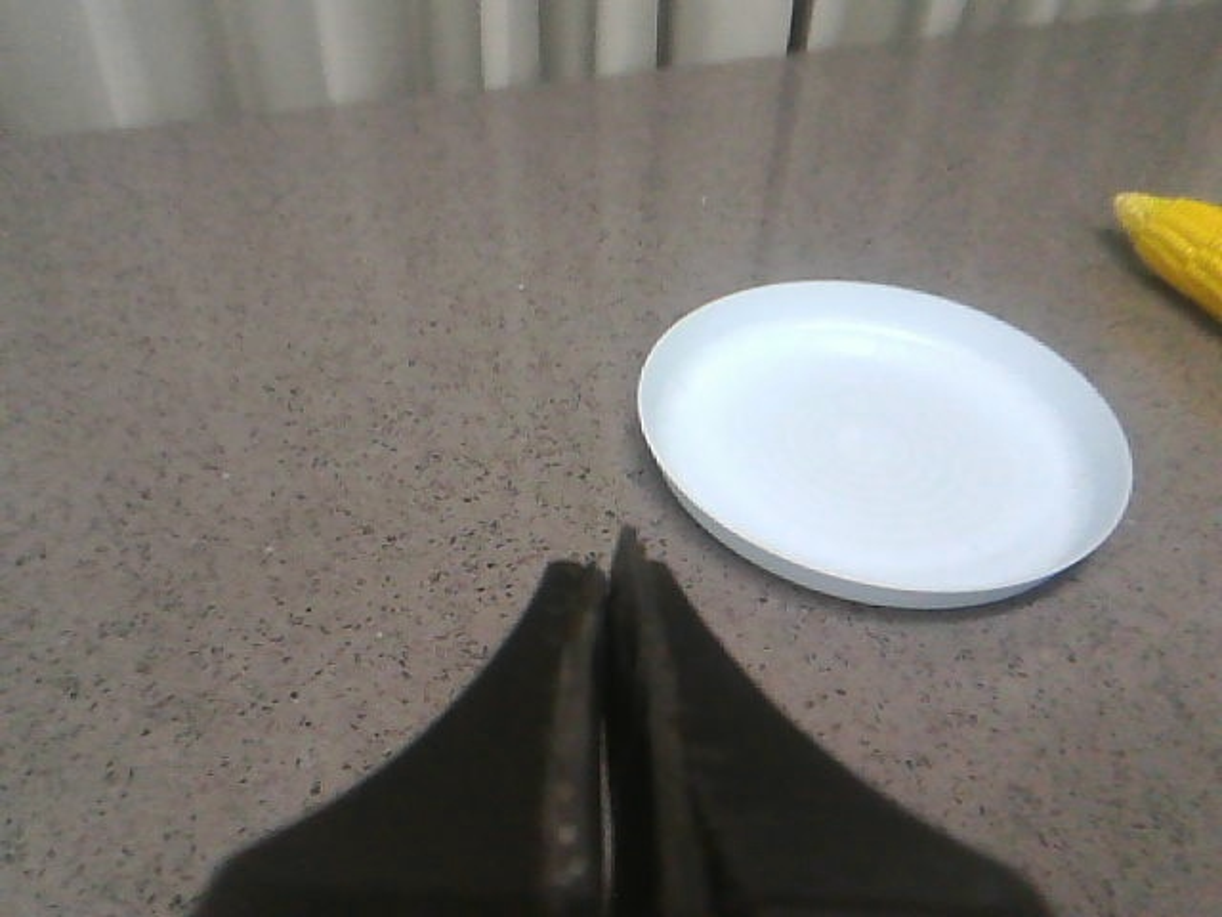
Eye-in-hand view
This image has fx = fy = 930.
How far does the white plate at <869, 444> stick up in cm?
2.0
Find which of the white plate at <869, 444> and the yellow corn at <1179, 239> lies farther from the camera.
yellow corn
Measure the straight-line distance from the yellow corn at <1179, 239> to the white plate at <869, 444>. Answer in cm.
21.5
